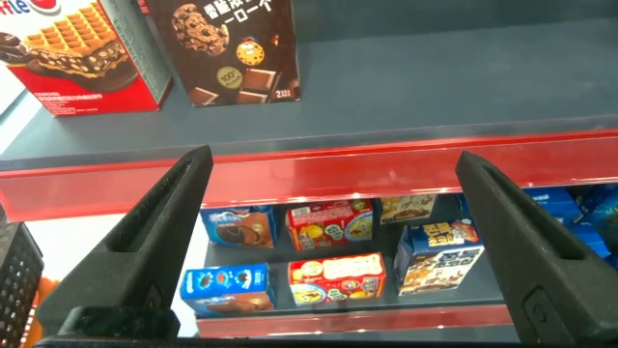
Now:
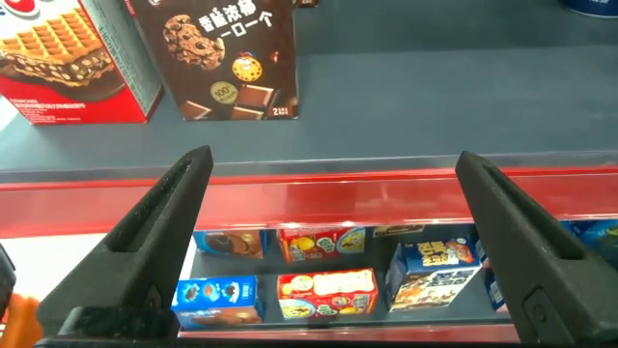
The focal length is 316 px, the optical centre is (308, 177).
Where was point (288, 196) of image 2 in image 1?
[294, 171]
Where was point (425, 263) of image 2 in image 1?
[431, 244]
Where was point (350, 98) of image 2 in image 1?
[349, 79]
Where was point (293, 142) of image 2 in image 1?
[295, 121]
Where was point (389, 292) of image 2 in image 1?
[398, 275]
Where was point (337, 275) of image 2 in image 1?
[346, 260]
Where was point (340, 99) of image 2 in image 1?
[339, 80]
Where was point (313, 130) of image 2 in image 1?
[314, 109]
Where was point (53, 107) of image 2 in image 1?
[73, 99]
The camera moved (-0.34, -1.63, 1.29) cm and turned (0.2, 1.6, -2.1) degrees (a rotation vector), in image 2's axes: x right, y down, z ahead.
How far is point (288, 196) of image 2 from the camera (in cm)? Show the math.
Same point in image 1: (294, 171)
Lens distortion: small
Corrected for the turn = (294, 171) rotated by (-0.2, -1.6, 2.1) degrees = (285, 171)
Parallax in y = 171 - 196 = -25 px
Pixels from centre = 171 - 177 = -6 px
Depth = (focal length * move down - pixels from centre * move ahead) / parallax = (316 * (-1.63) - (-6) * 1.29) / (-25) = (-515.08 - (-7.74)) / (-25) = -507.34 / (-25) = 20.3 cm
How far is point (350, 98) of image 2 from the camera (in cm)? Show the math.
Same point in image 1: (349, 79)
Lens distortion: small
Corrected for the turn = (349, 79) rotated by (-0.2, -1.6, 2.1) degrees = (344, 82)
Parallax in y = 82 - 98 = -16 px
Pixels from centre = 82 - 177 = -95 px
Depth = (focal length * move down - pixels from centre * move ahead) / parallax = (316 * (-1.63) - (-95) * 1.29) / (-16) = (-515.08 - (-122.55)) / (-16) = -392.53 / (-16) = 24.5 cm
